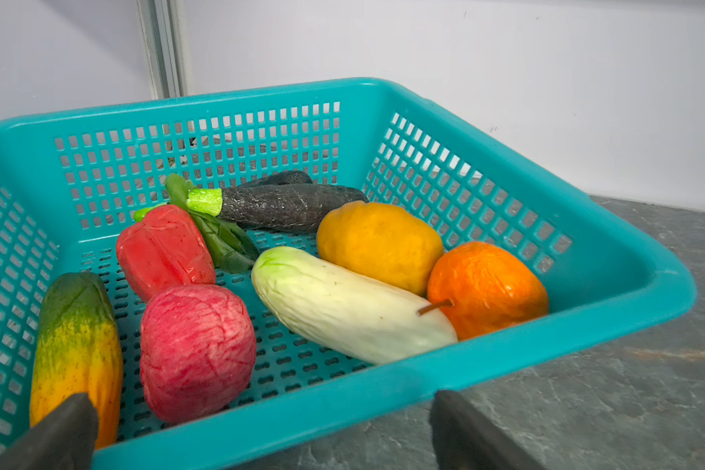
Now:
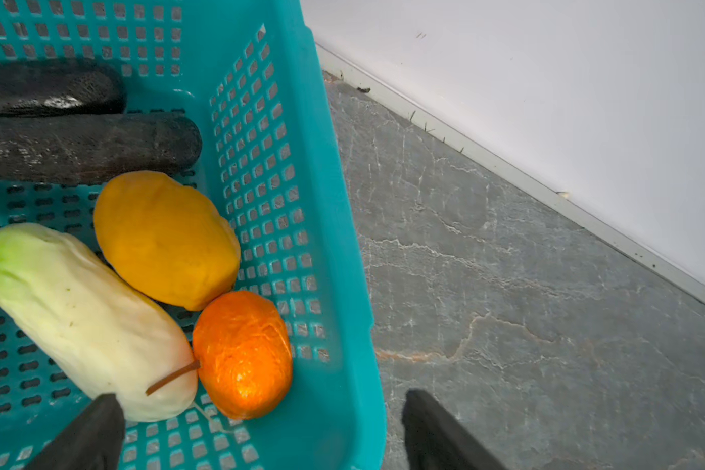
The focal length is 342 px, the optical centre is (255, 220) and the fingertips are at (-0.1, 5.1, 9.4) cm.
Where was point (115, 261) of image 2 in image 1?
[349, 251]
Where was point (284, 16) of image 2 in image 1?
[412, 100]
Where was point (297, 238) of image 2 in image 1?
[493, 200]
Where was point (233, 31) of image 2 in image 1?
[372, 136]
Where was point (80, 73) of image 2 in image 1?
[289, 172]
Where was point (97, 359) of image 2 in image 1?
[364, 301]
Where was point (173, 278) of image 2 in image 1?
[397, 248]
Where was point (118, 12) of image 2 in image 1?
[301, 144]
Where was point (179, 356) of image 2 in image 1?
[428, 301]
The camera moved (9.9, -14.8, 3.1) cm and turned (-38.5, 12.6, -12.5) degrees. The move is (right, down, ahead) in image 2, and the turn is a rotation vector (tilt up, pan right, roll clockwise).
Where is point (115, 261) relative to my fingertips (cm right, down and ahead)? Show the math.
Same point in image 1: (349, 251)
Lens distortion: small
With the camera's turn undone = (349, 251) rotated by (38.5, -12.6, 12.5) degrees = (296, 16)
Disparity in y = 16 − 261 = -245 px
Pixels from centre = 16 − 220 = -204 px
Depth = (focal length × move down − pixels from centre × move ahead) / disparity = (342 × (-14.8) − (-204) × 3.1) / (-245) = (-5061.6 − (-632.4)) / (-245) = -4429.2 / (-245) = 18.1 cm
Right of the camera = (x − centre x) × depth / focal length = (115 − 255) × 18.1 / 342 = -7.4 cm
Down from the camera = (y − centre y) × depth / focal length = (261 − 220) × 18.1 / 342 = 2.2 cm
Offset = (right, down, depth) − fingertips = (-7.4, 2.2, 18.1) − (-0.1, 5.1, 9.4) = (-7.3, -2.9, 8.7) cm
Would the fingertips close on that exact spot? no
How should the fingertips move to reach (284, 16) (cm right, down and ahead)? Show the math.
Same point in image 1: (412, 100)
Lens distortion: small
With the camera's turn undone = (412, 100) rotated by (38.5, -12.6, 12.5) degrees = (458, -205)
Disparity in y = -205 − 16 = -221 px
Pixels from centre = -205 − 220 = -425 px
Depth = (focal length × move down − pixels from centre × move ahead) / disparity = (342 × (-14.8) − (-425) × 3.1) / (-221) = (-5061.6 − (-1317.5)) / (-221) = -3744.1 / (-221) = 16.9 cm
Right of the camera ≈ 1.4 cm
Down from the camera ≈ -9.4 cm
Offset = (right, down, depth) − fingertips = (1.4, -9.4, 16.9) − (-0.1, 5.1, 9.4) = (1.5, -14.5, 7.5) cm
Would the fingertips close on that exact spot? no
